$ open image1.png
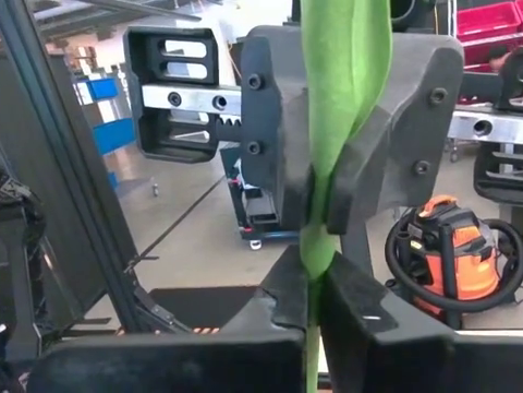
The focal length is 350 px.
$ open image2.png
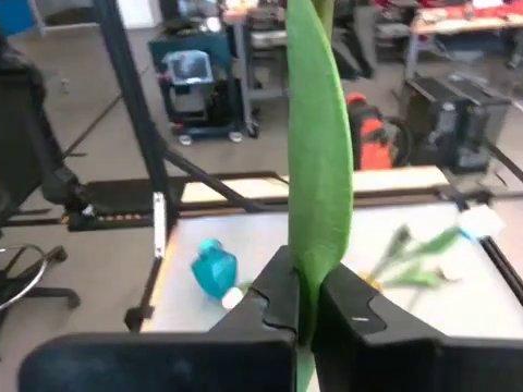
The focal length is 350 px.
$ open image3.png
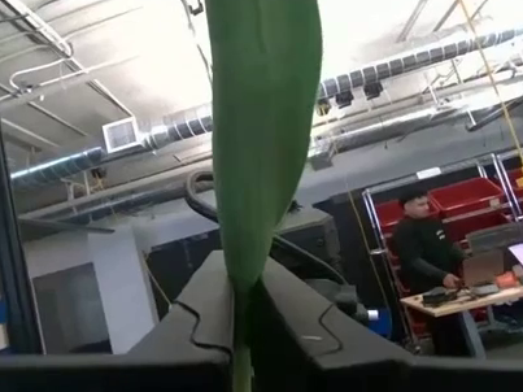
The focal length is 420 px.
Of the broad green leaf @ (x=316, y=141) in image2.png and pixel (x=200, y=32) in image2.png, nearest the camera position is the broad green leaf @ (x=316, y=141) in image2.png.
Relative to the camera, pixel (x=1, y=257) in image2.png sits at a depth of 2.030 metres.
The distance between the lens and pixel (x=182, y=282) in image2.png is 0.757 metres.
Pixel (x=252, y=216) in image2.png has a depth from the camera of 0.886 metres.
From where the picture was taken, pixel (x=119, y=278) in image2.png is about 1.894 metres away.
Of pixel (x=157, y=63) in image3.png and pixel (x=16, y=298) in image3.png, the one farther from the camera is pixel (x=157, y=63) in image3.png.
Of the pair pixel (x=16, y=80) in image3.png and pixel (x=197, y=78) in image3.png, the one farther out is pixel (x=197, y=78) in image3.png.
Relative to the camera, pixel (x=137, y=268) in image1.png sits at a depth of 2.949 metres.
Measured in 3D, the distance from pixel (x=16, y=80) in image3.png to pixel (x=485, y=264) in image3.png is 3.651 metres.
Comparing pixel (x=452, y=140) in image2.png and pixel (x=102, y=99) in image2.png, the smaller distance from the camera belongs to pixel (x=452, y=140) in image2.png.
